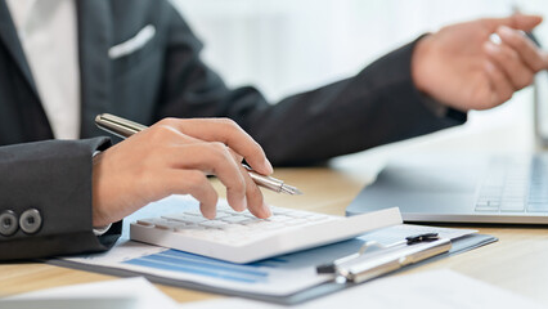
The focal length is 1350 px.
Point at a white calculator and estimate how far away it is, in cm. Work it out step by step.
Position in the image: (255, 231)
Edges: (131, 236), (399, 223)
Size in pixels = sqrt((399 - 131)^2 + (236 - 223)^2) = 268 px
Physical size ≈ 15.5 cm
Depth = focal length * physical size / size in pixels = 1350 * 15.5 / 268 = 78.1 cm
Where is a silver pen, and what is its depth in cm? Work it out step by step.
Position in the image: (134, 126)
Edges: (95, 116), (301, 193)
Size in pixels = sqrt((301 - 95)^2 + (193 - 116)^2) = 220 px
Physical size ≈ 15.0 cm
Depth = focal length * physical size / size in pixels = 1350 * 15.0 / 220 = 92.0 cm
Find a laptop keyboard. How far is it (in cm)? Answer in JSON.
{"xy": [544, 184], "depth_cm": 102.5}
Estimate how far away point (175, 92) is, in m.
1.38
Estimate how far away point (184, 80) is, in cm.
138.1
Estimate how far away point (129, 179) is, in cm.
81.1
